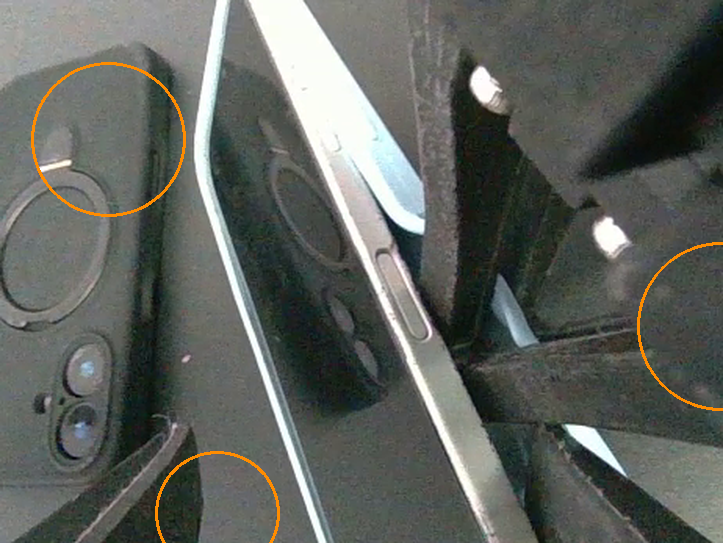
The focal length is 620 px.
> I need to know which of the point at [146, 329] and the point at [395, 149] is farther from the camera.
The point at [146, 329]
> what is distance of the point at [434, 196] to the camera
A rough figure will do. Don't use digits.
Eight centimetres
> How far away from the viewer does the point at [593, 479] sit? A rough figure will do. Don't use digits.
Seven centimetres
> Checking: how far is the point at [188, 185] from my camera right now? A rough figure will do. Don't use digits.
Twenty centimetres
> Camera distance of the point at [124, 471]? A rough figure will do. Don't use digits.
Eight centimetres
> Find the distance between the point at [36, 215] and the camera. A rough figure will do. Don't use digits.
Twenty-one centimetres
